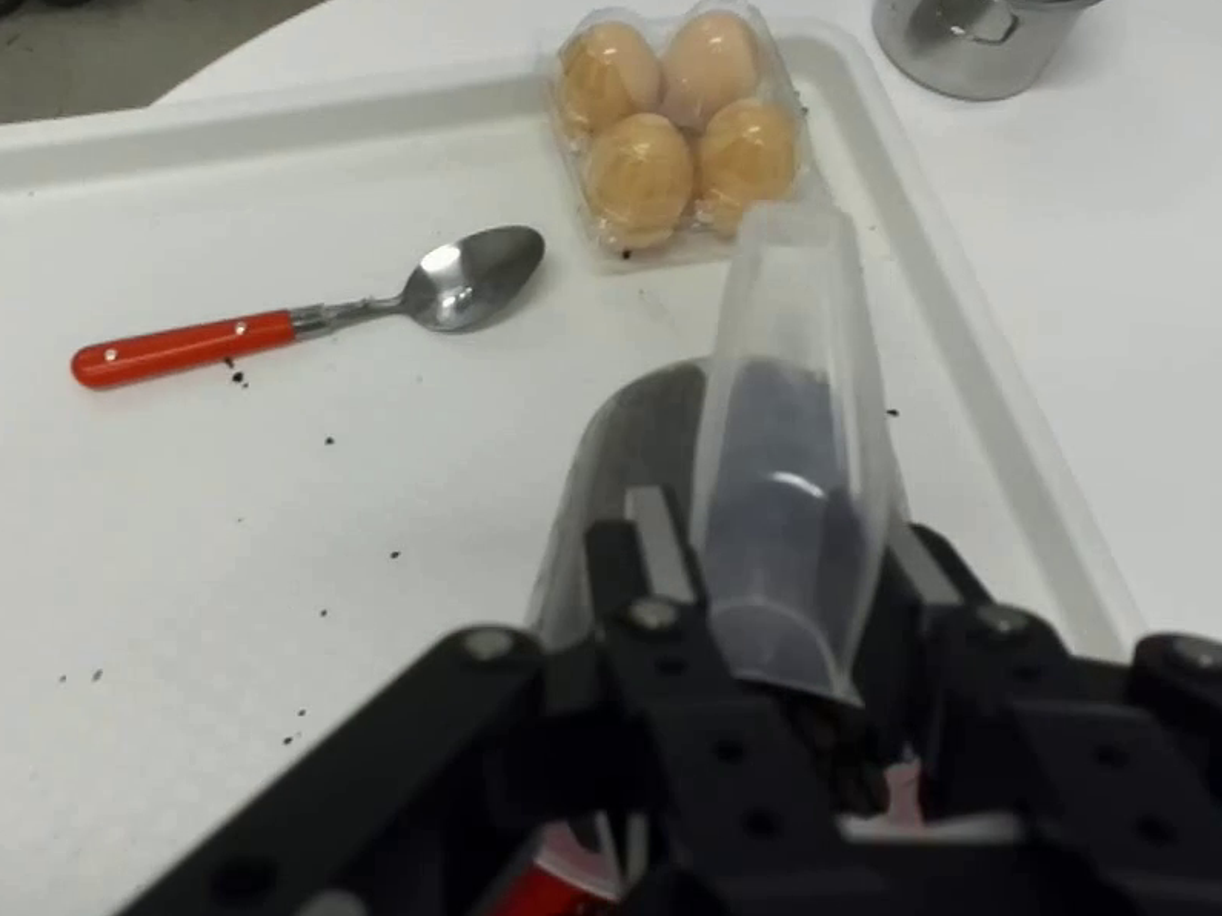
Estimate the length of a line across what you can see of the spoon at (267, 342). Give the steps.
True size ≈ 17.9 cm
Edges: (111, 388), (542, 262)
Size in the image = √((542 - 111)² + (388 - 262)²) = 449 px
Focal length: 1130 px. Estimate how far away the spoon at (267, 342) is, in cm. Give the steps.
Distance from the camera = focal length × true size / size in the image = 1130 × 17.9 / 449 = 45.0 cm
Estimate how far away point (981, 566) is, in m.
0.434
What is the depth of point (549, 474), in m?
0.442
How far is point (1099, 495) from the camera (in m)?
0.463
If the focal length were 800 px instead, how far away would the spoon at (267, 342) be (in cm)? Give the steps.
Distance from the camera = focal length × true size / size in the image = 800 × 17.9 / 449 = 31.9 cm
